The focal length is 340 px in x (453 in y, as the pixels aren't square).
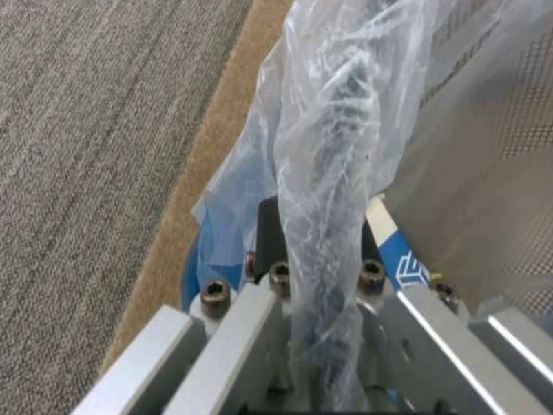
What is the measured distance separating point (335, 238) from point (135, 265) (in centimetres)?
34.5

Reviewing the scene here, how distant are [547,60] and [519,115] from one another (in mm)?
27

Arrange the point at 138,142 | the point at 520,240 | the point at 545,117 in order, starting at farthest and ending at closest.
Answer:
the point at 138,142, the point at 520,240, the point at 545,117

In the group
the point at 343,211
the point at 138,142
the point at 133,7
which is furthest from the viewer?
the point at 133,7

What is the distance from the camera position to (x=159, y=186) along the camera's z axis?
42.4cm

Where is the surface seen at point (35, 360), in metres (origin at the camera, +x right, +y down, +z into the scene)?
(-0.247, 0.118, 0.343)

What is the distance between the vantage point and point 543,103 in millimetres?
177

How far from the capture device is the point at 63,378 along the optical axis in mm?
344

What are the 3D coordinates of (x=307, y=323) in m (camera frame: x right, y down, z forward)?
(0.009, 0.026, 0.101)

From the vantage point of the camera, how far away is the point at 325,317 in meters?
0.10

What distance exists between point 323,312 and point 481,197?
0.17 meters

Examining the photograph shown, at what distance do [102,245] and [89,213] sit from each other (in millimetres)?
35

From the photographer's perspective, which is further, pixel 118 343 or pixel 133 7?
pixel 133 7

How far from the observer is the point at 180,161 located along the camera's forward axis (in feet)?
1.44

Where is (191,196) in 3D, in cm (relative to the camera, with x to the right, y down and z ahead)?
(-10.7, -1.0, 42.2)

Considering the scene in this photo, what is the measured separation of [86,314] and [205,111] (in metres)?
0.24

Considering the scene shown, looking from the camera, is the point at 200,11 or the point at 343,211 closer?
the point at 343,211

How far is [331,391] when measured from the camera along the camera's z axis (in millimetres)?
100

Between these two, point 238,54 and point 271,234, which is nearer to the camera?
point 271,234

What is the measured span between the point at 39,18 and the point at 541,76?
56.5 centimetres

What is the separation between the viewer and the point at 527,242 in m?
0.21

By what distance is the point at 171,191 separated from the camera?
0.43m

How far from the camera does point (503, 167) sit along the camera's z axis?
204mm
